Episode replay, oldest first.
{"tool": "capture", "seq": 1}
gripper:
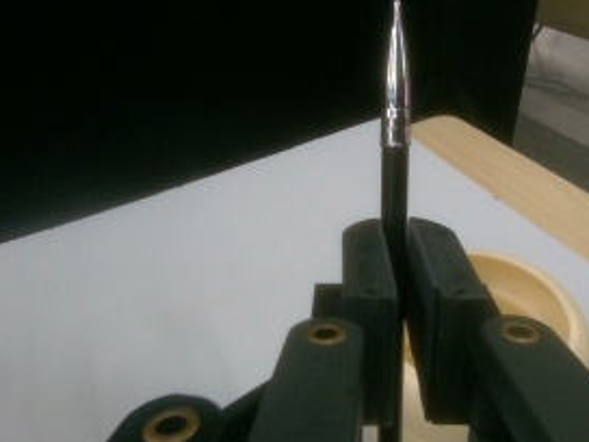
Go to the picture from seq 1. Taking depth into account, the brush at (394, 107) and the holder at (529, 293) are 17 cm apart.
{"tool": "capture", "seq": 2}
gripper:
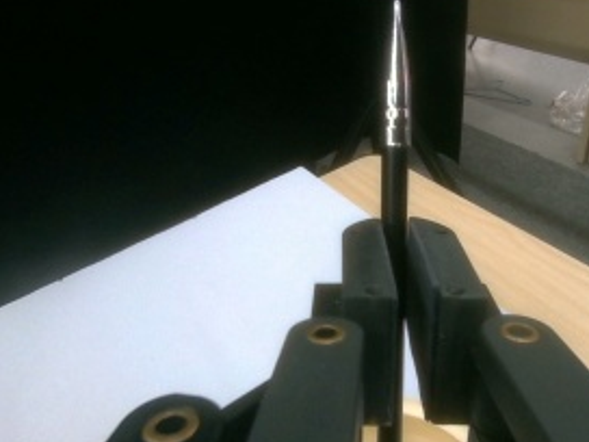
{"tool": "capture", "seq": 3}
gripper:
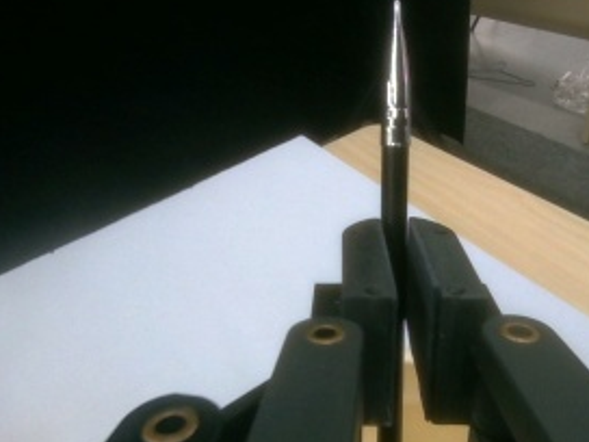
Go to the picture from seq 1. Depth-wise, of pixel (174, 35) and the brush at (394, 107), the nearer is the brush at (394, 107).
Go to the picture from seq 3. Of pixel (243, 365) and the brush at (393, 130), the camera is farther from pixel (243, 365).
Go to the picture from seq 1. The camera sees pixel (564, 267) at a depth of 34 cm.
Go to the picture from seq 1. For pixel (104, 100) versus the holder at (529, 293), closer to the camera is the holder at (529, 293).
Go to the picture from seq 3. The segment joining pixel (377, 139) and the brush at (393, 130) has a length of 42 cm.
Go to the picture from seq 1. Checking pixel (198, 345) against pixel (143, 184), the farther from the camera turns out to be pixel (143, 184).
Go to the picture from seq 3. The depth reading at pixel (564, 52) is 214 cm.
